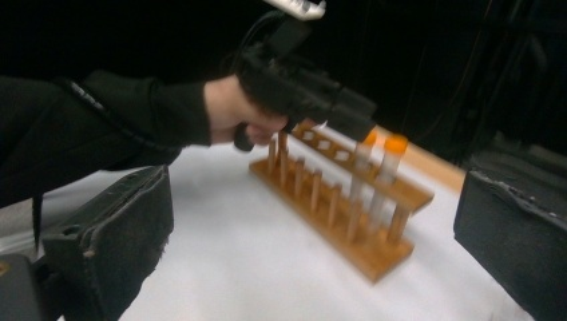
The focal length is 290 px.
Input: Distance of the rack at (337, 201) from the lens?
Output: Depth: 31.2cm.
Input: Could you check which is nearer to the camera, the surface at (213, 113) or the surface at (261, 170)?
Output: The surface at (213, 113).
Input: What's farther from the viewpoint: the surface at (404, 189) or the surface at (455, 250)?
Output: The surface at (455, 250) sits farther back.
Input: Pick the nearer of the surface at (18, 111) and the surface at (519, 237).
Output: Going with the surface at (519, 237).
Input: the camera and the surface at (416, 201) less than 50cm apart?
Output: yes
